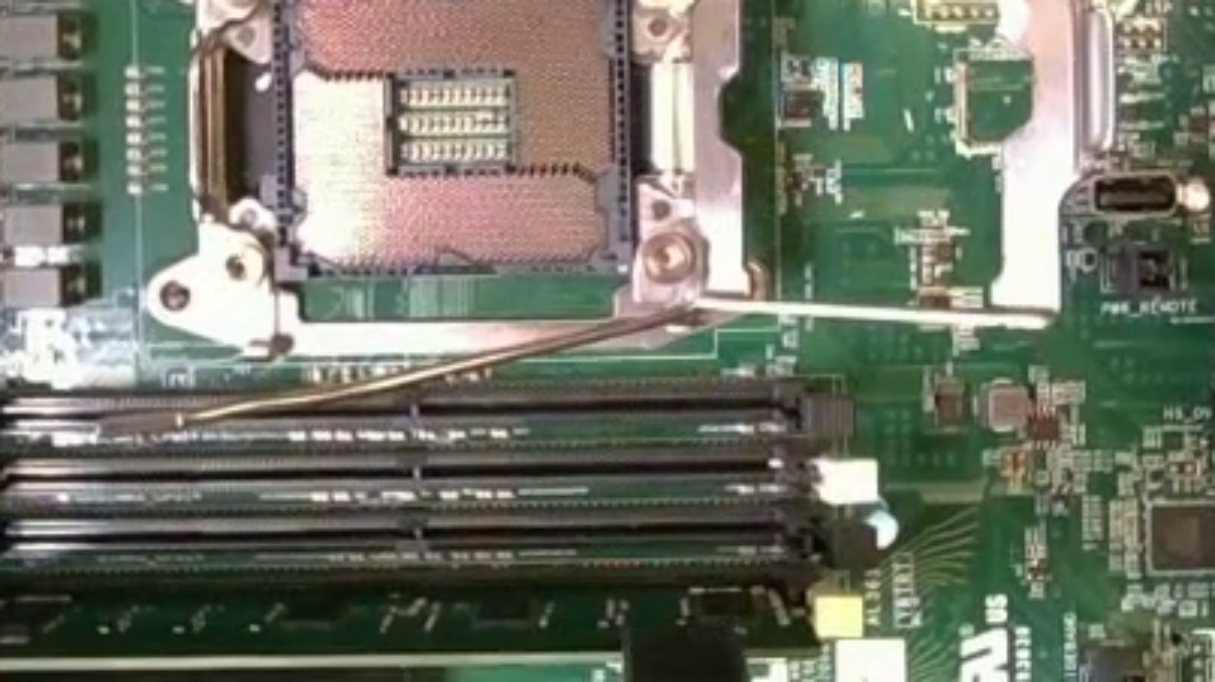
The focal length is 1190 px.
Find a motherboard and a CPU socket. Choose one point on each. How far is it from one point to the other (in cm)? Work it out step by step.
Motherboard: pixel (809, 203), depth ≈ 20.0 cm
CPU socket: pixel (471, 116), depth ≈ 19.8 cm
Difference in the image plane ≈ 5.8 cm
Depth difference = 20.0 - 19.8 = 0.2 cm
Distance = √(difference in the image plane² + depth difference²) = √(5.8² + 0.2²) = 5.8 cm
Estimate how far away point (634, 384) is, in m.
0.197
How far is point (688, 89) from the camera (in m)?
0.191
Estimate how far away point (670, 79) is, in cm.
19.2
